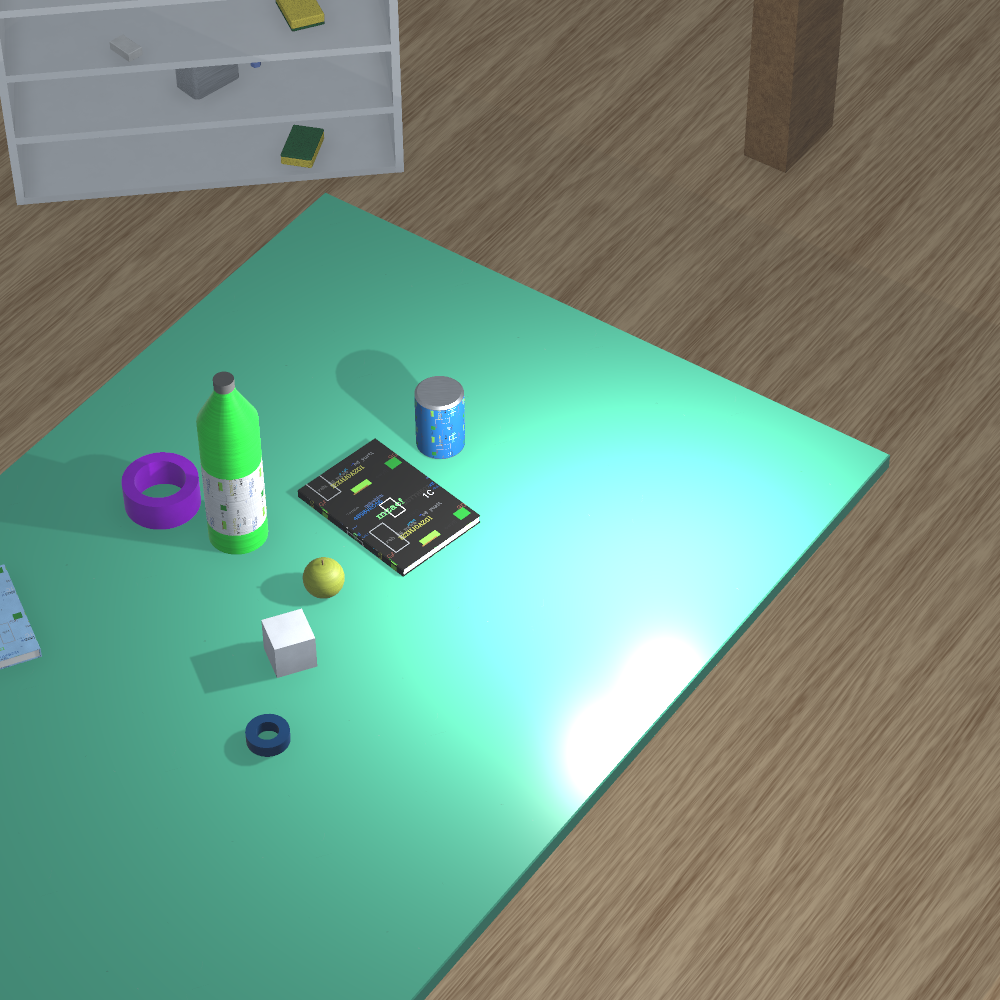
Operator: How far apart are the cube at (289,643) and the bottle at (232,469) in real space, point to point?
Robot: Roughly 0.9 feet.
Operator: Kindly provide the distance between the can at (439,417) and the book at (389,507).
Robot: About 0.5 feet.
Operator: How far back from the lens is the book at (389,507)?
Robot: 14.9 feet.
Operator: Depth reading at the can at (439,417)?
Robot: Around 15.0 feet.
Operator: Tell me the distance between the camera and the bottle at (232,469).
Robot: It's 14.3 feet away.
Operator: depth from camera for the cube at (289,643)
Robot: About 14.1 feet from the camera.
Operator: Give the depth of the point at (437,524) relative to the camera.
Robot: 14.8 feet.
